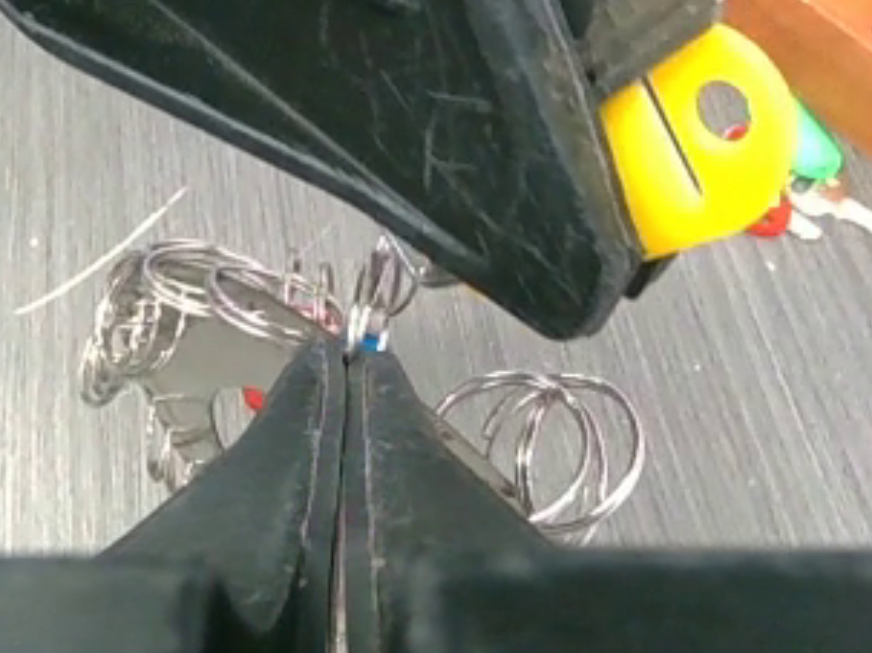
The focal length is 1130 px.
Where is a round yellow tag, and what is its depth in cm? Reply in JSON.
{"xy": [700, 136], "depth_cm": 10.3}
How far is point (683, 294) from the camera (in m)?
0.42
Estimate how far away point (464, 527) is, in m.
0.09
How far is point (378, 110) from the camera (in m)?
0.12
